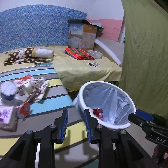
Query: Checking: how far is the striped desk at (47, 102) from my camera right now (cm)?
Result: ~21.0 centimeters
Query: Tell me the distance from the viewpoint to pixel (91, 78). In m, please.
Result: ~0.726 meters
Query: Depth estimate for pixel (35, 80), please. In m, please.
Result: ~0.219 meters
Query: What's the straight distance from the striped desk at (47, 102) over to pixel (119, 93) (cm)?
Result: ~32.3 centimeters
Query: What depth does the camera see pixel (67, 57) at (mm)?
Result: ~835 millimeters
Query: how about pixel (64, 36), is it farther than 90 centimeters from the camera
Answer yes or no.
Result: Yes
